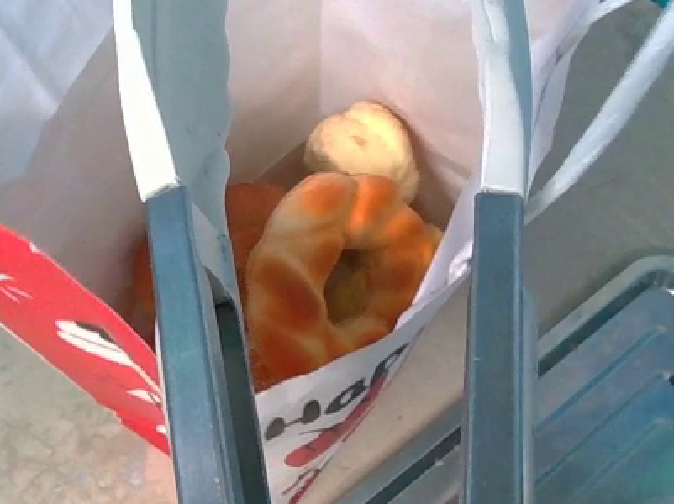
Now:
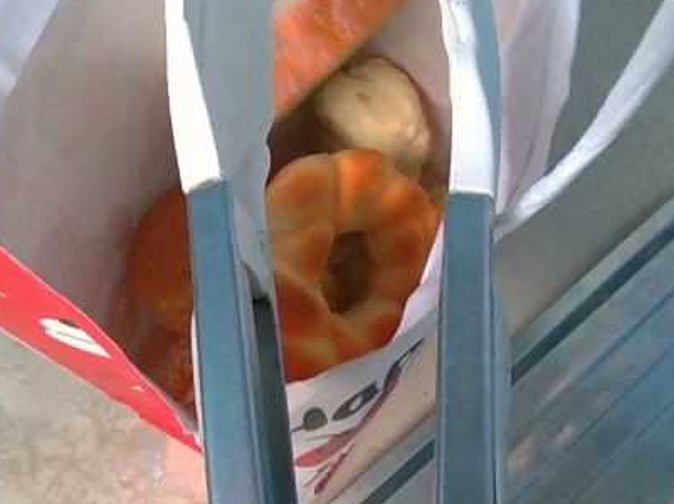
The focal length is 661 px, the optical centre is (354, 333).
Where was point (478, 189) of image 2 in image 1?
moved
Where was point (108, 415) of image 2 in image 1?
[90, 421]
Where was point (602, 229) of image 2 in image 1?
[571, 274]
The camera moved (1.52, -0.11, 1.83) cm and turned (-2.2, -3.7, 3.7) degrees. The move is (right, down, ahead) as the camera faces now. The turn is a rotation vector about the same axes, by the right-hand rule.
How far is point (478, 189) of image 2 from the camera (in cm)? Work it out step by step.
Match in image 1: it moved, so can't triangulate
Depth by eye ≈ 9.1 cm
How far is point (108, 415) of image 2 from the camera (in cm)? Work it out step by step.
Match in image 1: (90, 421)
Lens distortion: small
With the camera's turn undone = (90, 421) rotated by (2.2, 3.7, -3.7) degrees = (145, 409)
Shift in x = 145 - 108 = 37 px
Pixels from centre = 145 - 354 = -209 px
Depth = (focal length · move right - pixels from centre · move ahead) / shift = (661 · 1.52 - (-209) · 1.83) / 37 = (1004.72 - (-382.47)) / 37 = 1387.19 / 37 = 37.5 cm
